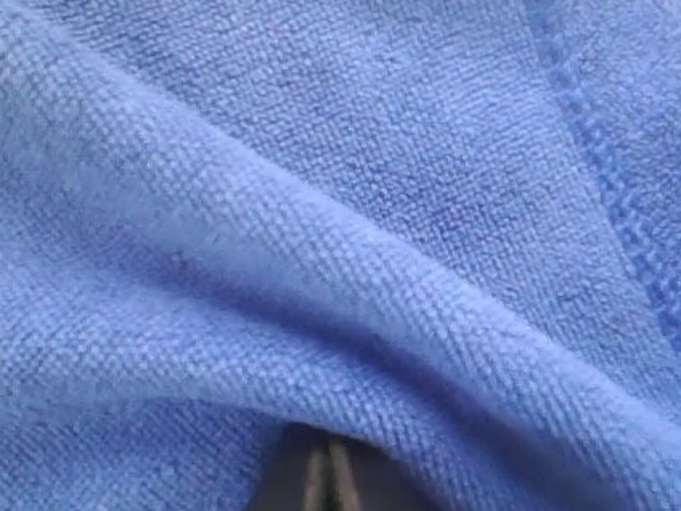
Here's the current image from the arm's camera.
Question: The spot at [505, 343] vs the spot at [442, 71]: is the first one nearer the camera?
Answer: Yes.

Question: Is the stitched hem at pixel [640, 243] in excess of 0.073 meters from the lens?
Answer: Yes.

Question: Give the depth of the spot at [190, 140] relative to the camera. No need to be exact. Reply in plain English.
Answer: The z-distance from the camera to the spot at [190, 140] is 0.12 meters.

